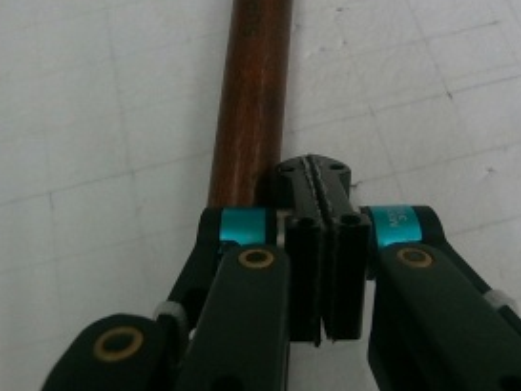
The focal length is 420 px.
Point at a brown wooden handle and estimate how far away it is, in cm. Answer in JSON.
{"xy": [254, 77], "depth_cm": 9.3}
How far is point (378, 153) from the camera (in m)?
0.12
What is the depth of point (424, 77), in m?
0.12
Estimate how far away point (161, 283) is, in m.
0.11
